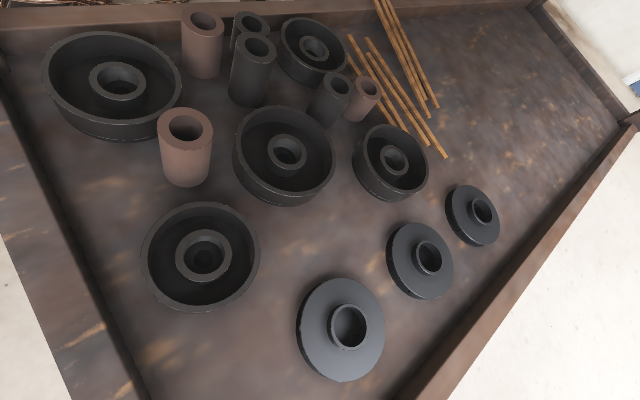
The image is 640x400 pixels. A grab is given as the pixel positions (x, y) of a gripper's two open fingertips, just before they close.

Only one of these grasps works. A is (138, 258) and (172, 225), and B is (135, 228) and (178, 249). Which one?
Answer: B

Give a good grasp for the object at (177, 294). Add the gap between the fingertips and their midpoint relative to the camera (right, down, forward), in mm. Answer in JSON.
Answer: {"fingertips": [[215, 246], [257, 317]], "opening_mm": 73, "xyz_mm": [-74, 72, 252]}

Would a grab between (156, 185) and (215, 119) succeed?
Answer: Yes

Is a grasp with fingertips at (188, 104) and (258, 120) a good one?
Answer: No

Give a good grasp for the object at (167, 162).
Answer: [[145, 146], [224, 151]]

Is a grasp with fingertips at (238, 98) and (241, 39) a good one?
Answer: Yes

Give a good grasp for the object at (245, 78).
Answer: [[222, 59], [278, 80]]

